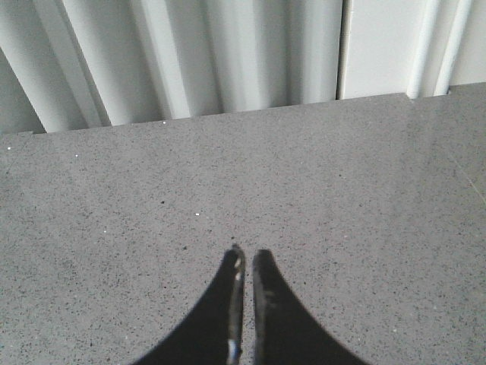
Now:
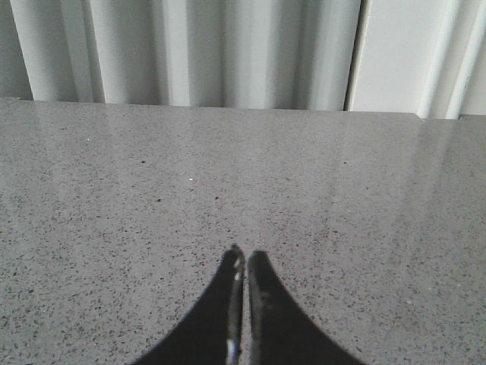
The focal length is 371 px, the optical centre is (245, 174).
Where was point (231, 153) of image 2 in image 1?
[237, 176]
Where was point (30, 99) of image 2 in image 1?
[43, 132]
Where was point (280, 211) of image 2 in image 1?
[286, 244]
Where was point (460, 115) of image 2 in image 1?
[449, 89]
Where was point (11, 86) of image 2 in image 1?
[20, 120]
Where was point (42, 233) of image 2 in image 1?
[99, 297]
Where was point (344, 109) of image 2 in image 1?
[336, 98]
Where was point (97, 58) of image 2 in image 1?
[95, 86]
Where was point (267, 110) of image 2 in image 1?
[263, 110]
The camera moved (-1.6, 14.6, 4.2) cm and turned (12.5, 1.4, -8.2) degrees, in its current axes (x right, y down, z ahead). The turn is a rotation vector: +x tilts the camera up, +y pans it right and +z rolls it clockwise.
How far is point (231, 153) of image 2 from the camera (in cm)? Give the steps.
Match in image 1: (237, 176)
Lens distortion: small
Without the rotation = (237, 176) rotated by (-12.5, -1.4, 8.2) degrees = (221, 256)
Shift in y = 256 - 153 = 103 px
Pixels from centre = 256 - 174 = 82 px
Depth = (focal length · move down - pixels from centre · move ahead) / shift = (371 · 14.6 - 82 · 4.2) / 103 = (5416.6 - 344.4) / 103 = 5072.2 / 103 = 49.2 cm
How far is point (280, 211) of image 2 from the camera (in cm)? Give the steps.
Match in image 1: (286, 244)
Lens distortion: small
Without the rotation = (286, 244) rotated by (-12.5, -1.4, 8.2) degrees = (262, 337)
Shift in y = 337 - 211 = 126 px
Pixels from centre = 337 - 174 = 163 px
Depth = (focal length · move down - pixels from centre · move ahead) / shift = (371 · 14.6 - 163 · 4.2) / 126 = (5416.6 - 684.6) / 126 = 4732 / 126 = 37.6 cm
